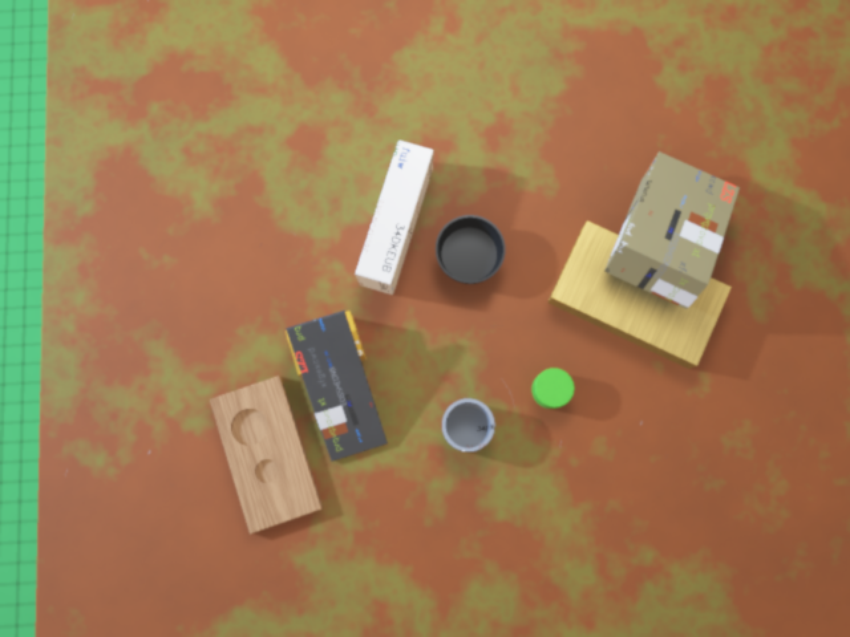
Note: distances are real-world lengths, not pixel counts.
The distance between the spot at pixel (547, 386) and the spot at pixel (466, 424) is 3 inches.
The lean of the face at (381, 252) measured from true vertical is 90 degrees.
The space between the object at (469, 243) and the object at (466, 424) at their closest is 4 inches.
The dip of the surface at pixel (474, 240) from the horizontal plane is 0 degrees.
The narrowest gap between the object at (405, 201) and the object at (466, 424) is 4 inches.
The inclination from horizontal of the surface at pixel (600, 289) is 0 degrees.
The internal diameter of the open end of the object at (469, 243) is 2 inches.
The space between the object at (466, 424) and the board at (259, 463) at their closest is 4 inches.
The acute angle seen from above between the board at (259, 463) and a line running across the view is 71 degrees.
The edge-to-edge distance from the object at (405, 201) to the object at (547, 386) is 5 inches.
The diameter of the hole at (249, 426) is 1 inch.
